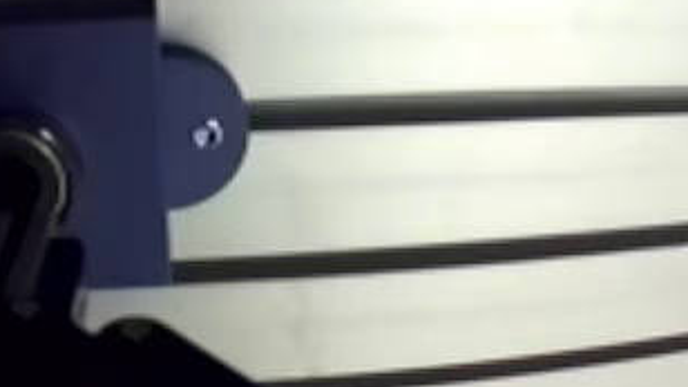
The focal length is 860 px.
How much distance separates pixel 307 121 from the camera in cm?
24.1

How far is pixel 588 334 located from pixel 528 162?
7.9cm

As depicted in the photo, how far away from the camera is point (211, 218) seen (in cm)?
24.6

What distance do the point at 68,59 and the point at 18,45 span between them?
0.040 feet

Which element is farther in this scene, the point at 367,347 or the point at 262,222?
the point at 367,347

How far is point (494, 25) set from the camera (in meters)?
0.234

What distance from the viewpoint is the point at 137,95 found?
0.200 m

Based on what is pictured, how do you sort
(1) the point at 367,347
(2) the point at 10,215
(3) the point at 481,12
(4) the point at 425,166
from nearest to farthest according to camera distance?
(2) the point at 10,215 → (3) the point at 481,12 → (4) the point at 425,166 → (1) the point at 367,347

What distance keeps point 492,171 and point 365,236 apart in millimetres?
43

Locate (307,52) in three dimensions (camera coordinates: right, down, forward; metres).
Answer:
(-0.010, -0.038, 0.228)

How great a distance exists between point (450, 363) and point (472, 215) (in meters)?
0.058

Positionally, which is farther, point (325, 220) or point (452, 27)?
point (325, 220)

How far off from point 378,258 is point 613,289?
0.089m

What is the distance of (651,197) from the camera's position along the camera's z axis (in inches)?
10.82

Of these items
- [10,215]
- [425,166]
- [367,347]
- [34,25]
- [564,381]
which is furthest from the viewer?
[564,381]

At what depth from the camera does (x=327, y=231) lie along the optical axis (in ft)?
0.838

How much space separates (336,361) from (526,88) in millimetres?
108

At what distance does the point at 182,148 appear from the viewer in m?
0.222

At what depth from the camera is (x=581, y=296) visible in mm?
289

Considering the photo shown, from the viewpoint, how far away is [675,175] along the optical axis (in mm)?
273

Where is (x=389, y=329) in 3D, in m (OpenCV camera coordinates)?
(0.015, 0.044, 0.279)

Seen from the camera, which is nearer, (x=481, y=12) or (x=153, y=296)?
(x=481, y=12)

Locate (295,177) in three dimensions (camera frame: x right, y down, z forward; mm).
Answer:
(-14, -4, 245)
